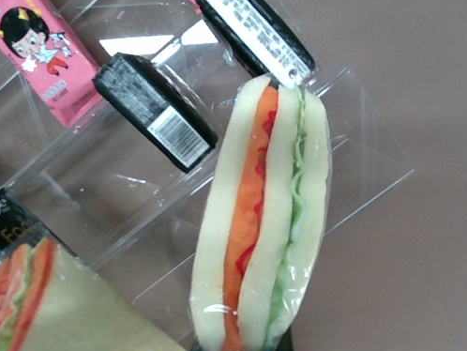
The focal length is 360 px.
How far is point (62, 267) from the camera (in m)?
0.20
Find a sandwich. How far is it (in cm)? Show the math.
Pixel: (262, 224)
Edges: (199, 234), (315, 262)
Size in pixels = sqrt((315 - 199)^2 + (262 - 234)^2) = 119 px
Physical size: about 5.0 cm
Depth = focal length * physical size / size in pixels = 360 * 5.0 / 119 = 15.1 cm
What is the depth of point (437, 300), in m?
0.42
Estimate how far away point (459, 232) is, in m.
0.39
